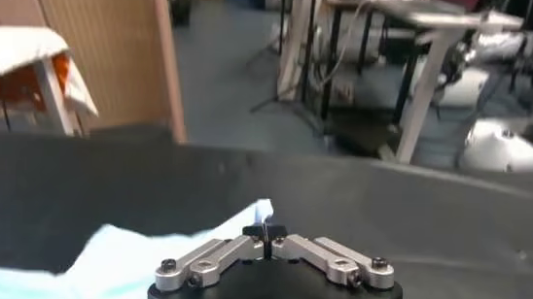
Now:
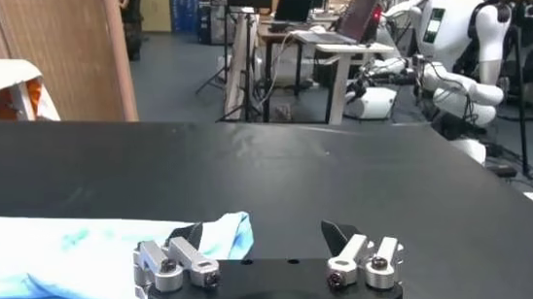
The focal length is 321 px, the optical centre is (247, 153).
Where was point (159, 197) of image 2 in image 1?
out of view
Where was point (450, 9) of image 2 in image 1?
out of view
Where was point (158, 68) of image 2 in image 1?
[207, 36]
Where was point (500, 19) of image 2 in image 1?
out of view
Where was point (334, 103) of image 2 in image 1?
[418, 92]
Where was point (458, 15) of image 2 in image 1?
out of view
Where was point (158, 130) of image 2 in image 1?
[194, 168]
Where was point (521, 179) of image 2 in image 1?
out of view
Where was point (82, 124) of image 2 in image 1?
[80, 146]
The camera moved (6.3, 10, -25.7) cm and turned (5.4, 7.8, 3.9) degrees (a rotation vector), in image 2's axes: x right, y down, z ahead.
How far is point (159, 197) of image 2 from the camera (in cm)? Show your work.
Match in image 1: out of view, so can't triangulate
Depth by eye ≈ 42.5 cm
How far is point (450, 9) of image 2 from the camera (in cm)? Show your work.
Match in image 1: out of view, so can't triangulate
Depth by eye ≈ 152.2 cm
